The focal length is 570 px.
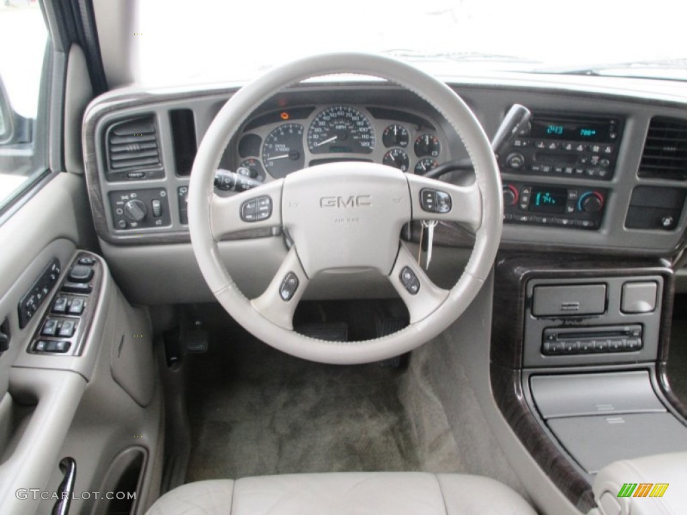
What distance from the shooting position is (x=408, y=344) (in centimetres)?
111

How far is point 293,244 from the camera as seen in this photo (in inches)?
45.0

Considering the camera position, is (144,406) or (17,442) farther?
(144,406)

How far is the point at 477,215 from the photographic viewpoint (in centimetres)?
109

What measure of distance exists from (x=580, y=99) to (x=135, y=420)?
1430 millimetres

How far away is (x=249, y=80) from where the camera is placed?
4.51ft

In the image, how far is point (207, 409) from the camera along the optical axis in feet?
6.79

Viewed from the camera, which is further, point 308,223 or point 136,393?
point 136,393

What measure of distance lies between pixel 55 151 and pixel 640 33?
1.64 m

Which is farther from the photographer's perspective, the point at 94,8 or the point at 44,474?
the point at 94,8

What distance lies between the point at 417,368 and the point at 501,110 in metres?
1.03

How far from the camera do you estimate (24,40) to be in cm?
142

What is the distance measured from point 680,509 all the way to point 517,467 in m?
0.67

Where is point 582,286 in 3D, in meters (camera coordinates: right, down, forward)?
(0.62, 0.08, 1.49)

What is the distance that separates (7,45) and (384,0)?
0.96 m

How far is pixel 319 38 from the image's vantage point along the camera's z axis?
158 cm

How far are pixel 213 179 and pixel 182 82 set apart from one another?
513mm

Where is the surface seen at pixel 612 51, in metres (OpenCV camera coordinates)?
(0.79, -0.60, 1.66)

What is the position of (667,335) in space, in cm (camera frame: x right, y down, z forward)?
(87, 21, 153)

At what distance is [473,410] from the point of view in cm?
170

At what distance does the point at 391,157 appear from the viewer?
4.85ft
